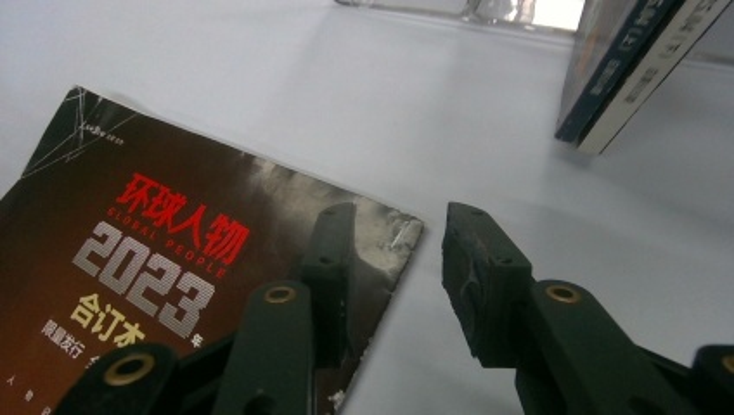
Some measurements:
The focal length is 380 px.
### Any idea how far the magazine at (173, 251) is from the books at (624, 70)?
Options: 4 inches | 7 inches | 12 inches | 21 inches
7 inches

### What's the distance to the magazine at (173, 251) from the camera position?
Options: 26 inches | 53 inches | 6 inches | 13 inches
6 inches

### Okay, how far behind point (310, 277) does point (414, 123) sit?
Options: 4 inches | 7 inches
4 inches

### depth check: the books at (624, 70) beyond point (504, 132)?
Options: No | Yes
No

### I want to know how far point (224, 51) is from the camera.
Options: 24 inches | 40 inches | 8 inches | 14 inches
8 inches

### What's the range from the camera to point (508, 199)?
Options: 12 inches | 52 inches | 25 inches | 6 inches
6 inches

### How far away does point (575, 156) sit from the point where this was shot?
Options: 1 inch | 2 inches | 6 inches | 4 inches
6 inches

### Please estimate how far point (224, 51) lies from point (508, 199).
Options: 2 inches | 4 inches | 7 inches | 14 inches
7 inches

